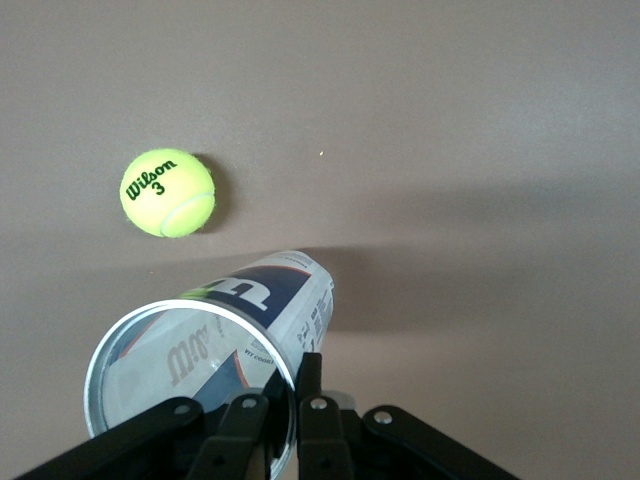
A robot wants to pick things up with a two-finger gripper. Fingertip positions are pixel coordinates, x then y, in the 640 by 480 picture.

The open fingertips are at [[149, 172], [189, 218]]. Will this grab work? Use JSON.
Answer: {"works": false, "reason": "too_narrow"}

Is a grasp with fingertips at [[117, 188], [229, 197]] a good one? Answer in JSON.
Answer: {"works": true}

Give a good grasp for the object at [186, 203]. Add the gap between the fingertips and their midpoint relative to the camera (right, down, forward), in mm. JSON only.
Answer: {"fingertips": [[165, 135], [180, 248]], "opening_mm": 87, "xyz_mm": [-117, -40, 302]}

